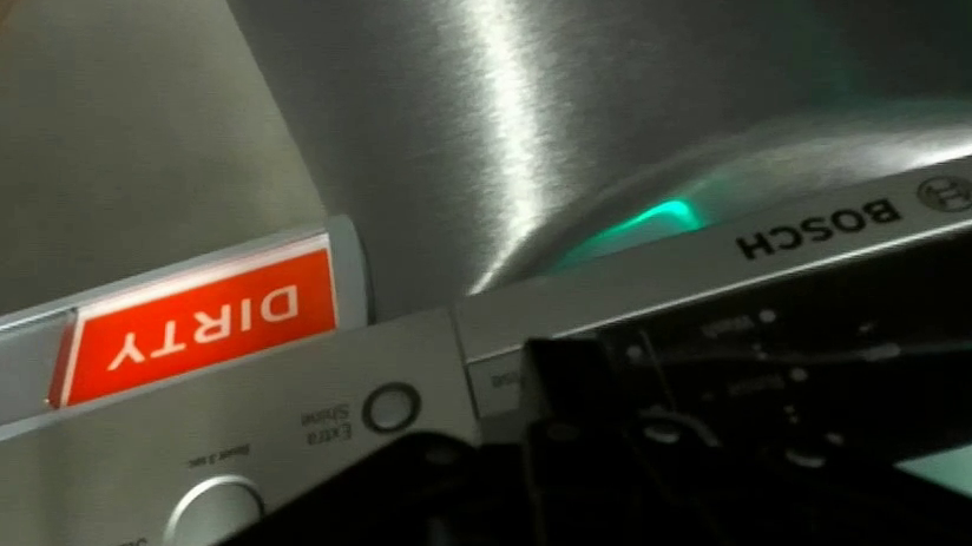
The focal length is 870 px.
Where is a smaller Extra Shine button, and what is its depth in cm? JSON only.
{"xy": [391, 408], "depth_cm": 19.0}
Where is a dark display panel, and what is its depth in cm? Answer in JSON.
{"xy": [927, 341], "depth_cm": 16.9}
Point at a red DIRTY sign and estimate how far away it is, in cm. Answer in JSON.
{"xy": [202, 327], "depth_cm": 23.7}
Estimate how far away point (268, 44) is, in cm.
36.6
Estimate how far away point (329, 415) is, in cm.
19.3
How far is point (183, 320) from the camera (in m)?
0.240
